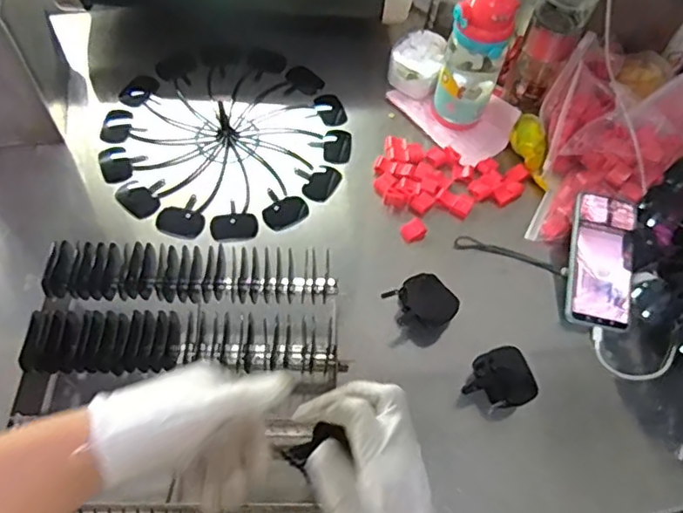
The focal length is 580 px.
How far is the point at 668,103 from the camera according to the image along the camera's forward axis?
756mm

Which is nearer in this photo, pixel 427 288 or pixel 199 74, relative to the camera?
pixel 427 288

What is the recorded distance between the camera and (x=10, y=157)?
76.4cm

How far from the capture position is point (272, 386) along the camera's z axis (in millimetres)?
371

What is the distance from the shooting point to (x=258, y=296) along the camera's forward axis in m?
0.612

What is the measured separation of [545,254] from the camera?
2.443 ft

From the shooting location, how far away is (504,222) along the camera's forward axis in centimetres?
74.9

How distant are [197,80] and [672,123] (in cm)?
65.7

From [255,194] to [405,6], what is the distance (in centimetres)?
33.6

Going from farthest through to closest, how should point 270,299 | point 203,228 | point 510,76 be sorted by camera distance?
point 510,76
point 203,228
point 270,299

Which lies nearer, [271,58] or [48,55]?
[48,55]

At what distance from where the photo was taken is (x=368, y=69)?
34.59 inches

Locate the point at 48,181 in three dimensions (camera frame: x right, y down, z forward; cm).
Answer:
(-37.9, -9.7, 75.4)

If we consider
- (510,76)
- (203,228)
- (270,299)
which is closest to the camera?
(270,299)

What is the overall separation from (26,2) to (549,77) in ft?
2.158

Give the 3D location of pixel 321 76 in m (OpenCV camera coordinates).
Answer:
(-0.031, -0.270, 0.873)

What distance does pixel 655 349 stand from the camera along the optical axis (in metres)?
0.685

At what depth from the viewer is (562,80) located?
0.761 metres

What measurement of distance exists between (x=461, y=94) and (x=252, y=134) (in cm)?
29.1

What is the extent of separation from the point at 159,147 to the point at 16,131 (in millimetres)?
181

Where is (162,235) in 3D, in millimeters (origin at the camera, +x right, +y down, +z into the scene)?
(-224, -27, 728)

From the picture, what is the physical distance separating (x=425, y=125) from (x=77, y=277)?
49.5 centimetres

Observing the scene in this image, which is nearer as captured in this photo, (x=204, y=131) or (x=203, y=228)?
(x=203, y=228)
